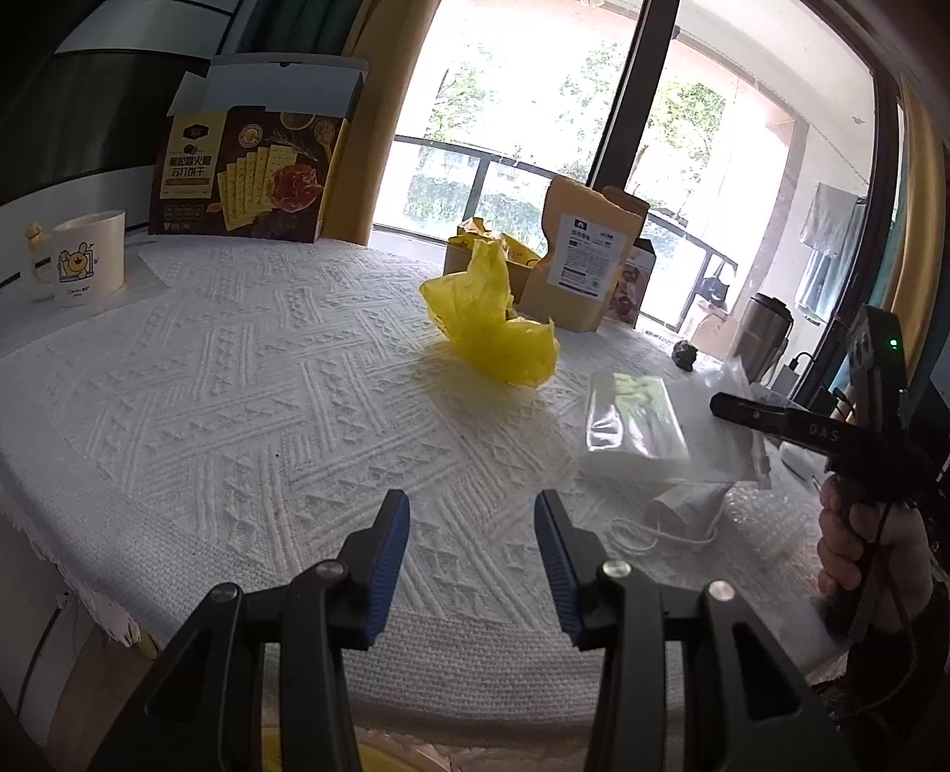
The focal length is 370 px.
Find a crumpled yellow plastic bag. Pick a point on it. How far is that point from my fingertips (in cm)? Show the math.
Where the fingertips would meet: at (468, 501), depth ≈ 13.1 cm
Crumpled yellow plastic bag: at (492, 321), depth ≈ 25.2 cm
Ahead = object depth - fingertip depth = 25.2 - 13.1 = 12.1 cm
Right of the fingertips ≈ 1.6 cm
Down from the fingertips ≈ -9.4 cm
Total distance = √(ahead² + right² + down²) = √(12.1² + 1.6² + (-9.4)²) = 15.4 cm
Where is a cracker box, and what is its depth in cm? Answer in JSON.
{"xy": [249, 172], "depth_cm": 40.1}
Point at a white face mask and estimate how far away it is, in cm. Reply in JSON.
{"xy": [683, 509], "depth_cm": 20.5}
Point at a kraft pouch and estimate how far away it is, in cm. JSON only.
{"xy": [583, 261], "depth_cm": 41.8}
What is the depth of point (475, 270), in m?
0.222
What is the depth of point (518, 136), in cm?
176.3
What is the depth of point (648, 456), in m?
0.207
